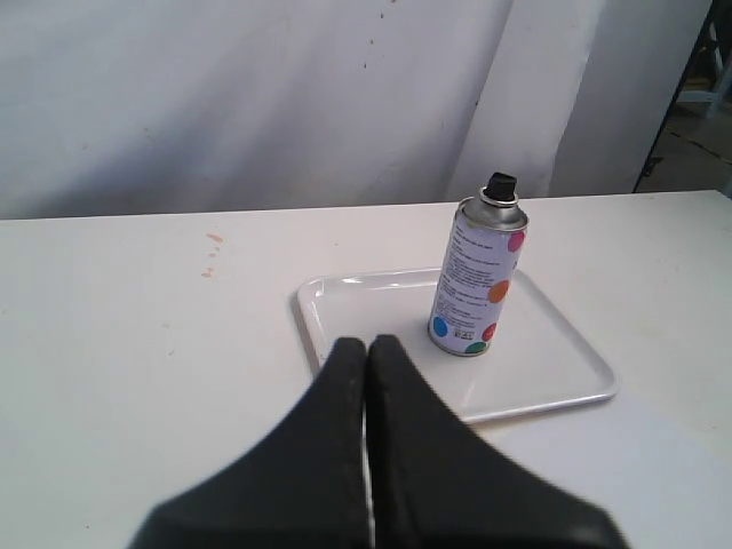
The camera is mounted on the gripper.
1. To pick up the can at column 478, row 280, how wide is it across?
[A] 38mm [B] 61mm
B
